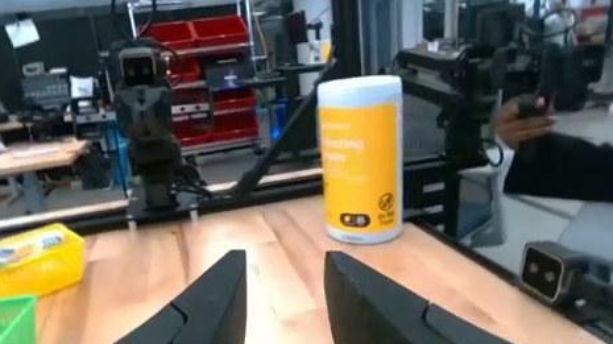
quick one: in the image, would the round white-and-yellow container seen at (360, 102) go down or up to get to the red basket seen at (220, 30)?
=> up
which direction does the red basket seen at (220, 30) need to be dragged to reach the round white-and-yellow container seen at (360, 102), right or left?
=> right
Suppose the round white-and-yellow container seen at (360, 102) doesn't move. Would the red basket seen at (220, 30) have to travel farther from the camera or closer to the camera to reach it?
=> closer
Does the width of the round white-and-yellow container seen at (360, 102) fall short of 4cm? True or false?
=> false
